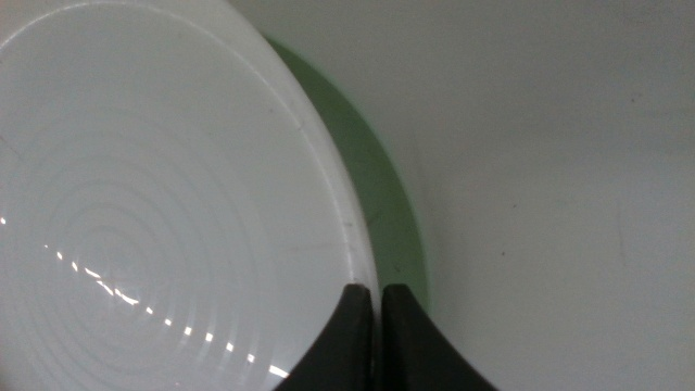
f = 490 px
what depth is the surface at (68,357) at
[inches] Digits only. 6.5
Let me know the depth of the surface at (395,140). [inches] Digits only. 6.2
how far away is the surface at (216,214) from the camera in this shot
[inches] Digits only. 5.6
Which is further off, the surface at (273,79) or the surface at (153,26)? surface at (273,79)
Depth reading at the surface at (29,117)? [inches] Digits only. 6.2
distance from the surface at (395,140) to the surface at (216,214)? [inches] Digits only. 2.4
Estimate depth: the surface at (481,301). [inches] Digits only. 6.1
